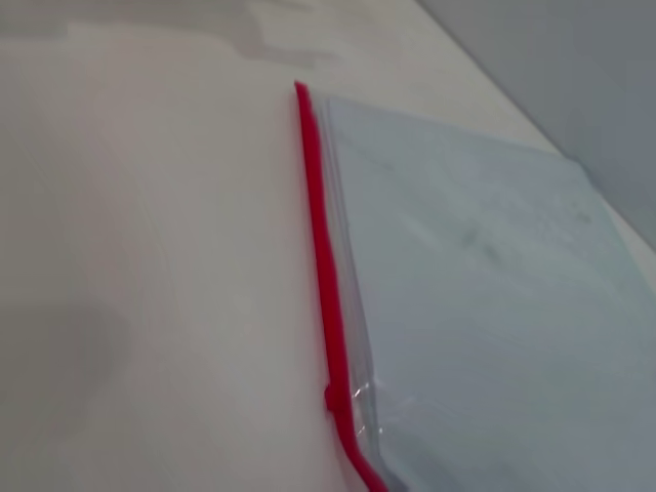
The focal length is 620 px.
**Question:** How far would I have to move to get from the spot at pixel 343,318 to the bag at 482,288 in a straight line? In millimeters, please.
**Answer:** About 91 mm, straight-line.

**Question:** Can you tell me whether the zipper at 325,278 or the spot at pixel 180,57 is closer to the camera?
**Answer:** The zipper at 325,278 is in front.

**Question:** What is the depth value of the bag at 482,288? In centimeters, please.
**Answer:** I'd estimate 33.5 cm.

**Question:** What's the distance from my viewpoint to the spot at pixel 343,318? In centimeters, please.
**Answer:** Depth: 28.5 cm.

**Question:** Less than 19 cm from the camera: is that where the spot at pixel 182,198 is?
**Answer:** no

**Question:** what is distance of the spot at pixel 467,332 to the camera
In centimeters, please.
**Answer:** 30.9 cm from the camera.

